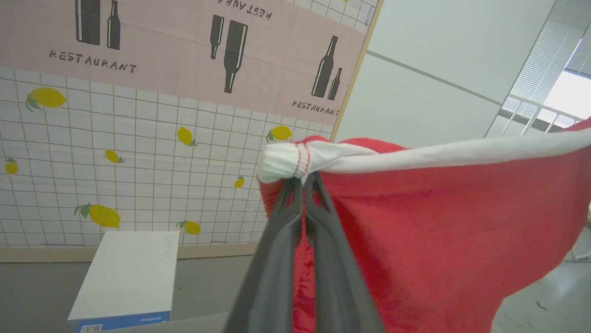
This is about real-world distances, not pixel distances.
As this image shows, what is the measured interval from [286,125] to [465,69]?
1009 mm

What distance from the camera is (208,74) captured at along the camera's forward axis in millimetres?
618

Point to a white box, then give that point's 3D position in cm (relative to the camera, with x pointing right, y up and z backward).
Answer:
(127, 280), at (-45.6, -30.7, -63.0)

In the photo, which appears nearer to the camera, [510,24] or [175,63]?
[175,63]

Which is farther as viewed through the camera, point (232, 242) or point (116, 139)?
point (232, 242)

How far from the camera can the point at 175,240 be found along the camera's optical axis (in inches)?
30.99

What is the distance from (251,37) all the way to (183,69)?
7.55 inches

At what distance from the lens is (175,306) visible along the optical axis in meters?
0.749

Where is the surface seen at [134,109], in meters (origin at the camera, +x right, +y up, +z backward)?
(-0.417, 0.147, -0.599)

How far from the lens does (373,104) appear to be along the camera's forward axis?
3.478 feet

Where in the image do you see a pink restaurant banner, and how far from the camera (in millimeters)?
(170, 48), 560 millimeters

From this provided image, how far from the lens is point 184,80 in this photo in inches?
23.86

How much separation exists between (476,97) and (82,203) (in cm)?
177.5

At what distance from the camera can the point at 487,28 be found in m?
1.075

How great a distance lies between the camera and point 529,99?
2.702 meters

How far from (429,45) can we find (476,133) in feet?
2.330

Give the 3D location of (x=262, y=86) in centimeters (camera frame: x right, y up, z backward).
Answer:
(-9.8, 23.2, -68.3)

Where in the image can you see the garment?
(421, 227)

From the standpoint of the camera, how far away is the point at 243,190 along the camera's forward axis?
833 millimetres

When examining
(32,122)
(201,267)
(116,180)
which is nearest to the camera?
(32,122)
